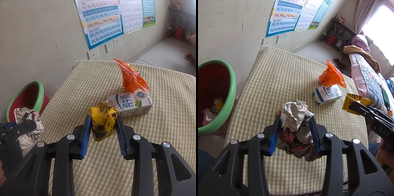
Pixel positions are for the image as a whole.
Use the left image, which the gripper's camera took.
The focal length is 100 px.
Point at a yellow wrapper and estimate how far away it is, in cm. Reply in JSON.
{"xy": [103, 122], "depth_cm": 10.3}
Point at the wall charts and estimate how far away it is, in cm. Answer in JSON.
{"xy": [101, 17], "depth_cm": 55.6}
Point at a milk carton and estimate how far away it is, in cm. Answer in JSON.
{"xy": [130, 104], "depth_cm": 23.2}
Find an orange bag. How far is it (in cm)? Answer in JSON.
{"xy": [132, 78], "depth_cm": 21.3}
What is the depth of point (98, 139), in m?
0.114
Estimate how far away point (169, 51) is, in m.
1.210
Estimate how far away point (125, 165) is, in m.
0.177
